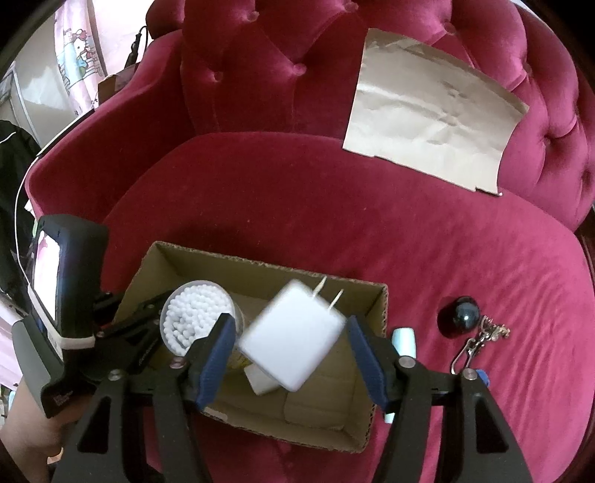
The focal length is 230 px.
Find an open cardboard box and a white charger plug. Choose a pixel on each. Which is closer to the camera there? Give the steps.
Open cardboard box: at (379, 308), depth ≈ 15.4 cm
White charger plug: at (294, 340), depth ≈ 10.3 cm
Depths: 10.3 < 15.4
Closer: white charger plug
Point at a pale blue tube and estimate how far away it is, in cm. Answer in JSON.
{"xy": [404, 340], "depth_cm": 17.5}
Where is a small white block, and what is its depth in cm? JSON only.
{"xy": [262, 381], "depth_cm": 15.5}
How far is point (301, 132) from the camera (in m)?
0.41
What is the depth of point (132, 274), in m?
0.25
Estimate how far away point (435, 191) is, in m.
0.29
